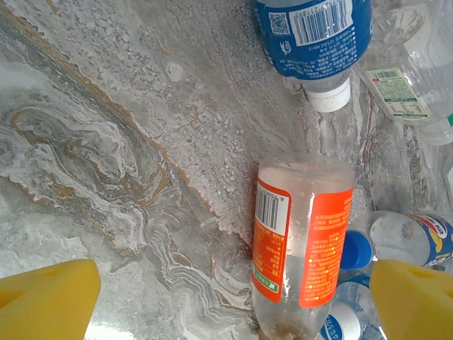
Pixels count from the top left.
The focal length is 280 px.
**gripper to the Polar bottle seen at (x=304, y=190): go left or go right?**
Right.

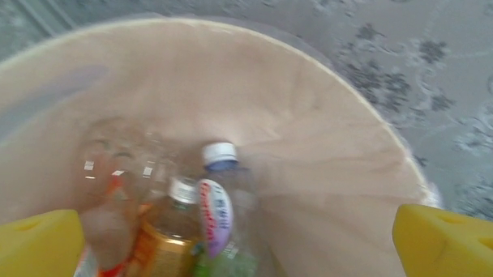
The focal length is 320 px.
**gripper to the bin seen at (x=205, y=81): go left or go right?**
Left.

